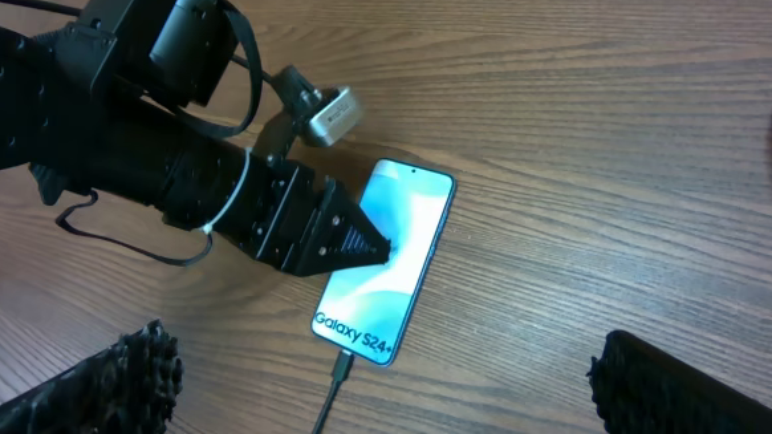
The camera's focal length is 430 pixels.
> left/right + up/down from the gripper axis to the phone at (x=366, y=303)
The in-plane displacement from the gripper axis to the phone at (x=366, y=303) amounts to 0.9 in to the left and 6.0 in down.
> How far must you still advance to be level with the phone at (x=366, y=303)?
Depth-wise, along the approach, the phone at (x=366, y=303) lies in front of the fingers by 8.1 in.
